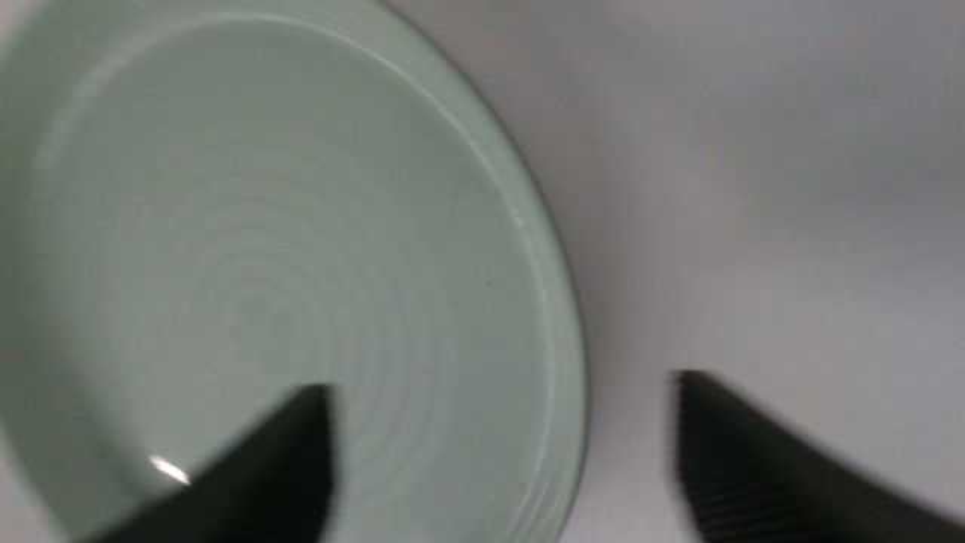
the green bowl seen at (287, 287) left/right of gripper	left
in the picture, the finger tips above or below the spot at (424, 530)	above
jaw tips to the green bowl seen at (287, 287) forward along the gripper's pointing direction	6.8 centimetres
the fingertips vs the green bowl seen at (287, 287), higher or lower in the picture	lower
